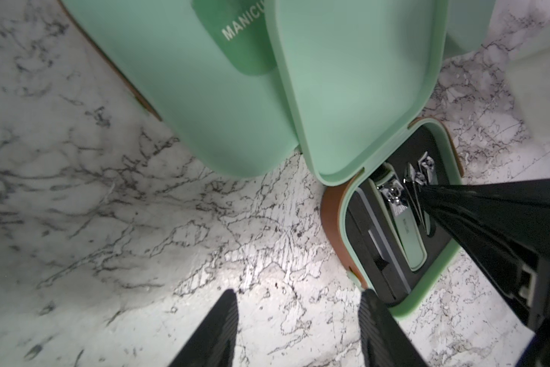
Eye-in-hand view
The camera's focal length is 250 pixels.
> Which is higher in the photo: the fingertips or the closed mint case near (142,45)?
The closed mint case near (142,45)
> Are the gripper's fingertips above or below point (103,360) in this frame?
Above
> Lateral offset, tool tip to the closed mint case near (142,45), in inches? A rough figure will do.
Left by 2 inches
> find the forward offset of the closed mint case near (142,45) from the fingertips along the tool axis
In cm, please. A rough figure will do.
About 3 centimetres
